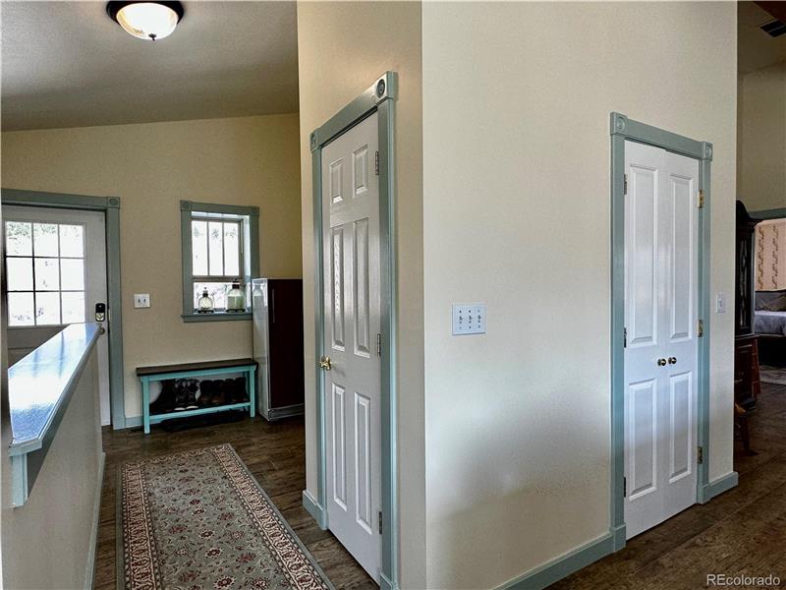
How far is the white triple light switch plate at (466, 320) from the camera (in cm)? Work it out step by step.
Endpoints: (451, 320), (486, 320)
Real span: about 13.1 cm
Span in the image = 486 - 451 = 35 px
Focal length: about 460 px
Depth = focal length * real span / span in the image = 460 * 13.1 / 35 = 172.2 cm
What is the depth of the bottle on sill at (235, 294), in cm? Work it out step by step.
Endpoints: (236, 281), (235, 312)
Real span: about 32.9 cm
Span in the image = sqrt((236 - 235)^2 + (312 - 281)^2) = 31 px
Depth = focal length * real span / span in the image = 460 * 32.9 / 31 = 488.2 cm
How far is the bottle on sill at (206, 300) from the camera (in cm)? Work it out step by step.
Endpoints: (205, 289), (205, 312)
Real span: about 24.3 cm
Span in the image = 312 - 289 = 23 px
Depth = focal length * real span / span in the image = 460 * 24.3 / 23 = 486.0 cm
